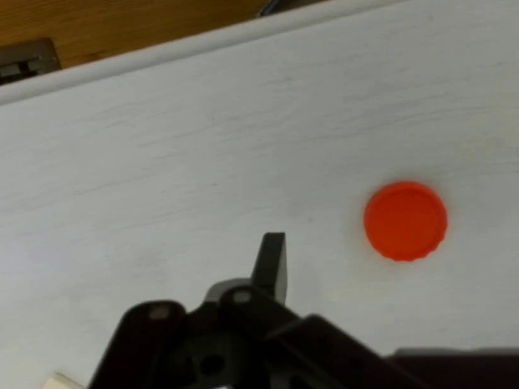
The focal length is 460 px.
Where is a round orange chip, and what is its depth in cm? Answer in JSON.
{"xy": [406, 221], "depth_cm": 18.3}
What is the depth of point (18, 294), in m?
0.199
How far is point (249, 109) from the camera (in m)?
0.174
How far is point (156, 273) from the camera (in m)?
0.195
